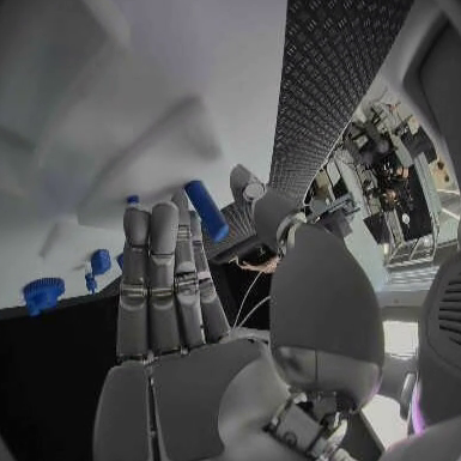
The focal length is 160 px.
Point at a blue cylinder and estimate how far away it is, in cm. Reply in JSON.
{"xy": [214, 224], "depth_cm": 11.7}
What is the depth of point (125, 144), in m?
0.070
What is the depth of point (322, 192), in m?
1.320
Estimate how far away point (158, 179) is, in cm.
10.6
